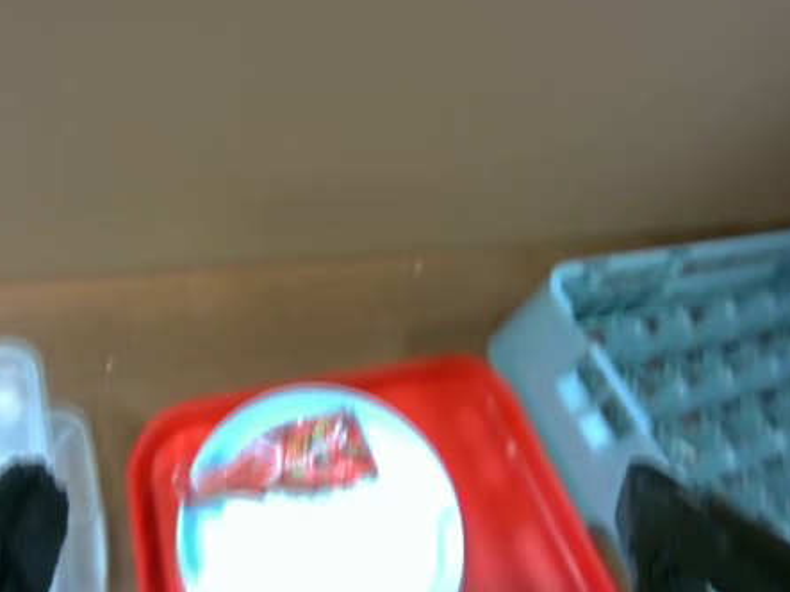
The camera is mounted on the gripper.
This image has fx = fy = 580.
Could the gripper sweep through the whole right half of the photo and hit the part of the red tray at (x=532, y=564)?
Yes
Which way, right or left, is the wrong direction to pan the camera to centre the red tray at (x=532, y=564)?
Left
